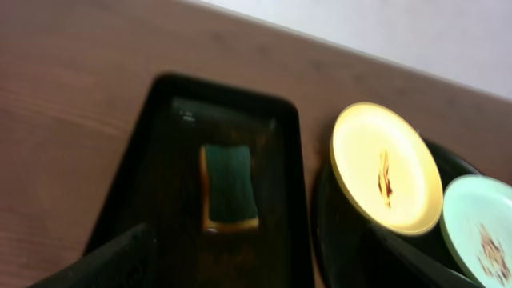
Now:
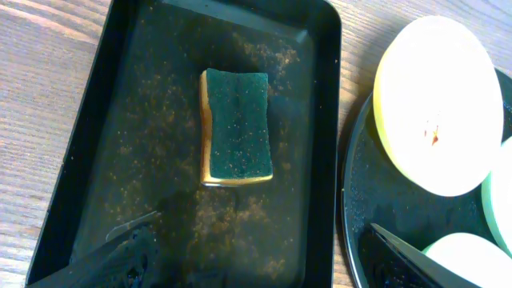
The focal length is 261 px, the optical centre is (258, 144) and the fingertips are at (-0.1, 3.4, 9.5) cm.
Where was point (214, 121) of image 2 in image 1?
[211, 180]
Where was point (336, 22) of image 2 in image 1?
[293, 109]
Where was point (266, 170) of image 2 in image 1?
[252, 214]
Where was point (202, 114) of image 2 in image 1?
[201, 178]
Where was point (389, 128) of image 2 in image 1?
[347, 181]
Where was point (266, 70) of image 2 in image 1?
[247, 145]
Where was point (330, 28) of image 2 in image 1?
[289, 114]
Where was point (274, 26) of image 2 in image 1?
[251, 116]
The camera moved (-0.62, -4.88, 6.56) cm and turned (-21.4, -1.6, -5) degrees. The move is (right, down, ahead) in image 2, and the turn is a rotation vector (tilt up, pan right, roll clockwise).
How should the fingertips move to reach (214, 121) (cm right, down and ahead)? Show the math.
Match in image 1: (211, 180)
Lens distortion: small
With the camera's turn undone = (211, 180) rotated by (21.4, 1.6, 5) degrees = (219, 77)
Parallax in y = 77 − 121 = -44 px
Pixels from centre = 77 − 144 = -67 px
Depth = (focal length × move down − pixels from centre × move ahead) ÷ parallax = (261 × (-4.88) − (-67) × 6.56) ÷ (-44) = (-1273.68 − (-439.52)) ÷ (-44) = -834.16 ÷ (-44) = 19.0 cm
Right of the camera = (x − centre x) × depth ÷ focal length = (214 − 258) × 19.0 ÷ 261 = -3.2 cm
Down from the camera = (y − centre y) × depth ÷ focal length = (121 − 144) × 19.0 ÷ 261 = -1.7 cm
Offset = (right, down, depth) − fingertips = (-3.2, -1.7, 19.0) − (-0.1, 3.4, 9.5) = (-3.1, -5.1, 9.5) cm
Between the fingers? no
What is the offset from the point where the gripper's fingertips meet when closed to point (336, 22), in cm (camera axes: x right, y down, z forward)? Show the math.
Match in image 1: (293, 109)
Lens distortion: small
With the camera's turn undone = (293, 109) rotated by (21.4, 1.6, 5) degrees = (314, 3)
Parallax in x = 314 − 336 = -22 px
Pixels from centre = 314 − 258 = 56 px
Depth = (focal length × move right − pixels from centre × move ahead) ÷ parallax = (261 × (-0.62) − 56 × 6.56) ÷ (-22) = (-161.82 − 367.36) ÷ (-22) = -529.18 ÷ (-22) = 24.1 cm
Right of the camera ≈ 7.3 cm
Down from the camera ≈ -11.3 cm
Offset = (right, down, depth) − fingertips = (7.3, -11.3, 24.1) − (-0.1, 3.4, 9.5) = (7.4, -14.7, 14.6) cm
Between the fingers? no
